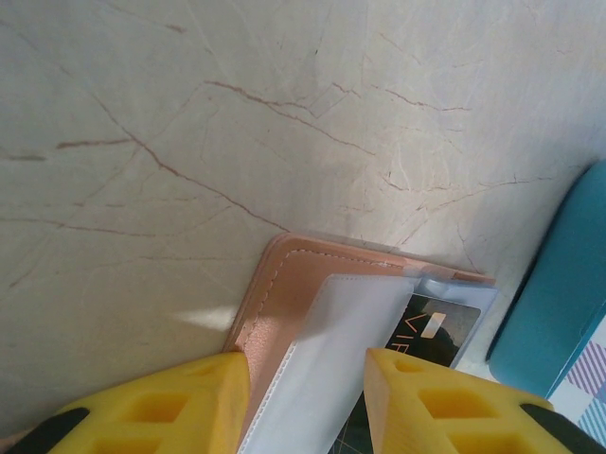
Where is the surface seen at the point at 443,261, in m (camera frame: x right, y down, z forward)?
(0.060, 0.014, 0.153)

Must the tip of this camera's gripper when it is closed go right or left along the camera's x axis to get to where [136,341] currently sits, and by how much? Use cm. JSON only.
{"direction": "left", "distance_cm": 3.2}

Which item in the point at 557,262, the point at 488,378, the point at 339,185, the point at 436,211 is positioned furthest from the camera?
the point at 488,378

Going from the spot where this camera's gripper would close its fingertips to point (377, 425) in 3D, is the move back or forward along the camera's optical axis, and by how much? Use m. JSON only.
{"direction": "back", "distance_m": 0.018}

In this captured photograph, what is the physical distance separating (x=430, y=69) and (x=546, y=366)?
239 mm

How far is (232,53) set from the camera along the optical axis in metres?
0.061

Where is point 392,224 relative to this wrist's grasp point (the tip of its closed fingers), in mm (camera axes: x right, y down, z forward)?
(29, -36, 22)

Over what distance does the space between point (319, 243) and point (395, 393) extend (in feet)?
0.128

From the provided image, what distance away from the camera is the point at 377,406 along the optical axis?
7.5cm

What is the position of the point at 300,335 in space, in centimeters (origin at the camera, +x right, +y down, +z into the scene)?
(0.1, 2.9, 10.1)

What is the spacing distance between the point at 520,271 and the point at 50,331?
0.260 meters

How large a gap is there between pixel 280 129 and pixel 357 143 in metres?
0.024

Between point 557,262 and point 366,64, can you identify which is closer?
point 366,64

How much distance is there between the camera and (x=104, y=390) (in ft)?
0.238

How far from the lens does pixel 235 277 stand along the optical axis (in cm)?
8.2

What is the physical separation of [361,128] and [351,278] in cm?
4.2

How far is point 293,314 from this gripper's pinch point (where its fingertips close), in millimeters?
13

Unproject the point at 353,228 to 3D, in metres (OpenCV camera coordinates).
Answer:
(0.015, 0.000, 0.103)

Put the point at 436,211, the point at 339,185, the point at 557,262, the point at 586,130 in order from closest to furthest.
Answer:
1. the point at 339,185
2. the point at 436,211
3. the point at 586,130
4. the point at 557,262

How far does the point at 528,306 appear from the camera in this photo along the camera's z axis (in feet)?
0.822

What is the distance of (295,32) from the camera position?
0.218 feet

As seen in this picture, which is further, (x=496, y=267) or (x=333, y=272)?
(x=496, y=267)

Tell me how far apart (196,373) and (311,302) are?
3.4 centimetres

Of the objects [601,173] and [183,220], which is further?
[601,173]

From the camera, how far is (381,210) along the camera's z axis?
0.352 feet

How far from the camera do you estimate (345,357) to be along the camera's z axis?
0.119m

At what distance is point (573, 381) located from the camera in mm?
669
